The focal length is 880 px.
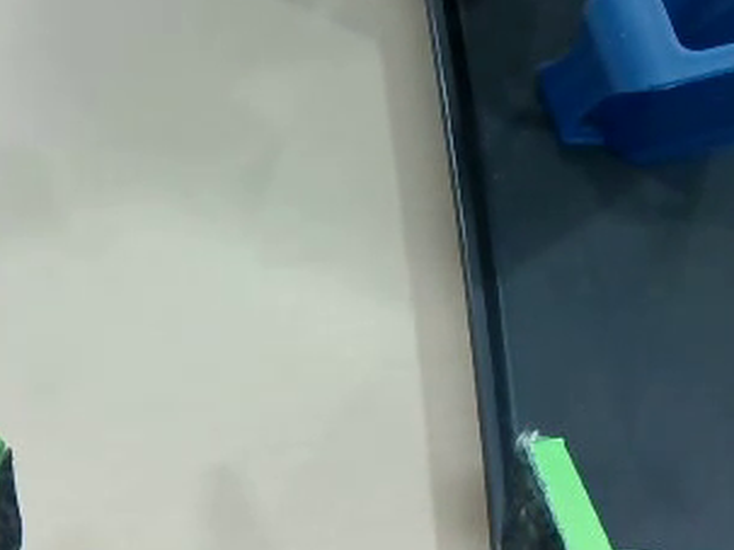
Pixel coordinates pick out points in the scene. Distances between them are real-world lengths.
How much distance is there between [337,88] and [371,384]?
0.297ft

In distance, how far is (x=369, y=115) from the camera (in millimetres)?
268

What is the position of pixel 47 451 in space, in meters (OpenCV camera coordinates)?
(-0.091, 0.052, 0.239)

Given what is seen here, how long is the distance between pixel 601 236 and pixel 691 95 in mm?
84

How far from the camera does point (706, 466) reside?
283 mm

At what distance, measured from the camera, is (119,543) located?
9.51 inches

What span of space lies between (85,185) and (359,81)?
90 mm

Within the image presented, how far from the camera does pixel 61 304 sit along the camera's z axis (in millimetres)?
243

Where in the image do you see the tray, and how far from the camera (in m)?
[694, 408], 0.283 m

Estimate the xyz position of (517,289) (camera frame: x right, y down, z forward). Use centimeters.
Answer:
(4.7, 0.5, 27.1)

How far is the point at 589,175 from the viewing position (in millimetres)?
280

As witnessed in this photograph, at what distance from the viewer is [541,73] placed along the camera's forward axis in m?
0.274

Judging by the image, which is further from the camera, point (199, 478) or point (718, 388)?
point (718, 388)

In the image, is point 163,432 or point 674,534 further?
point 674,534

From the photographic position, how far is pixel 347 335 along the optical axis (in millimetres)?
261

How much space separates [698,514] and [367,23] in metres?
0.199

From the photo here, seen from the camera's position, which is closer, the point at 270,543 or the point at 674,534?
the point at 270,543

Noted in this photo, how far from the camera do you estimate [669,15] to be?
0.619 ft
